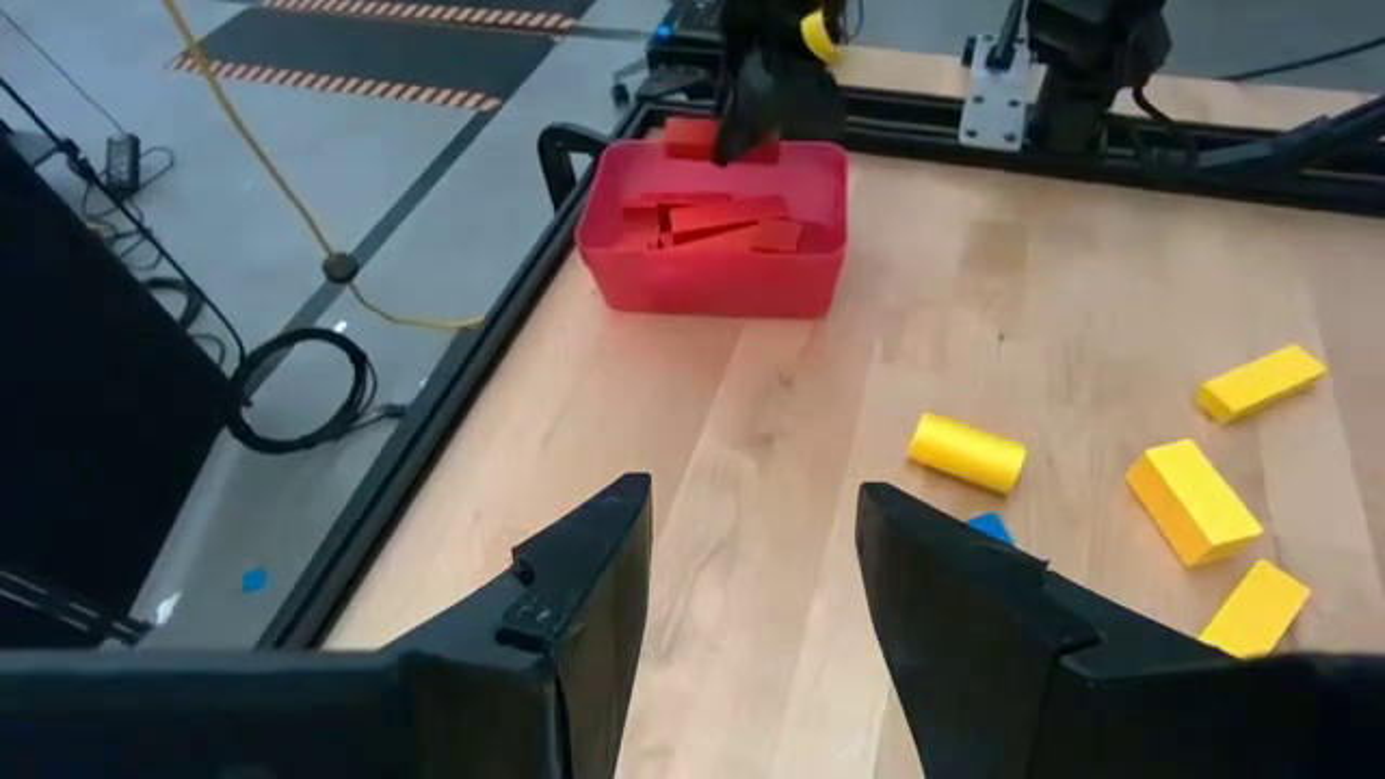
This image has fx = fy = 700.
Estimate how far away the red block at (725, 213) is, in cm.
54.4
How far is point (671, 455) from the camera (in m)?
0.449
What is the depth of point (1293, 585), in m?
0.353
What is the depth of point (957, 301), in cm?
51.0
